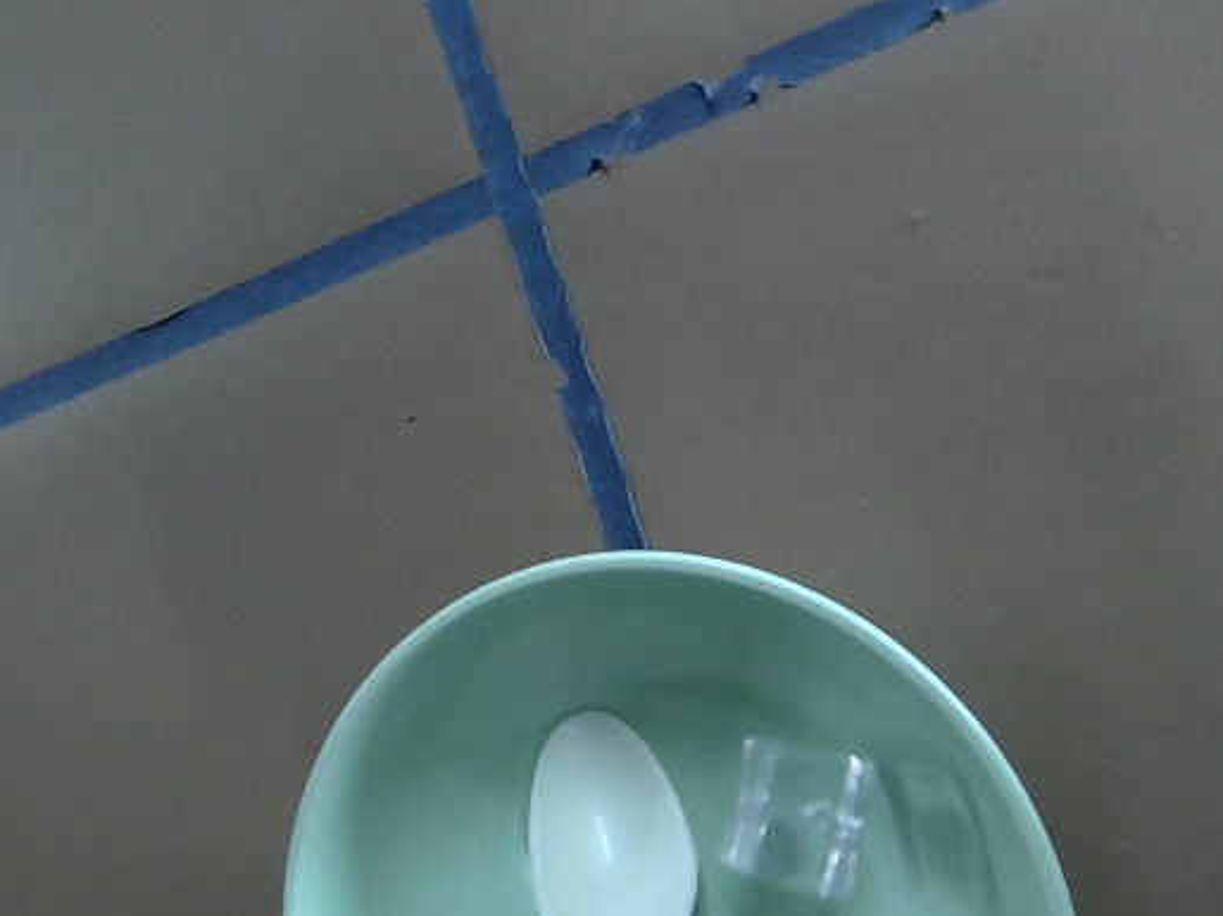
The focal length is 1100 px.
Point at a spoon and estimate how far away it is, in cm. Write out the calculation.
Pixel: (610, 857)
Edge pixels: (534, 877), (698, 877)
Size in the image = 698 - 534 = 164 px
Real size ≈ 3.5 cm
Depth = focal length * real size / size in the image = 1100 * 3.5 / 164 = 23.5 cm
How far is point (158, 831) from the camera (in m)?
0.27
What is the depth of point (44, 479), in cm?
28.0
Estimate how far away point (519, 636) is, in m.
0.20
